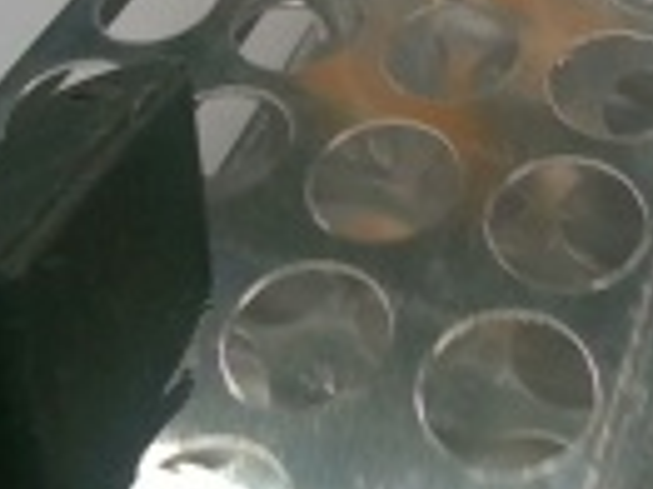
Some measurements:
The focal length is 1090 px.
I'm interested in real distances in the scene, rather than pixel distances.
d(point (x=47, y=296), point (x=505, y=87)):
8.1 cm
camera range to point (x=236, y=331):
12.8 cm
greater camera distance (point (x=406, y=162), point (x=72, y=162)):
point (x=406, y=162)
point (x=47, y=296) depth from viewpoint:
7.6 cm
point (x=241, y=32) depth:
15.8 cm
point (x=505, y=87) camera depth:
14.1 cm
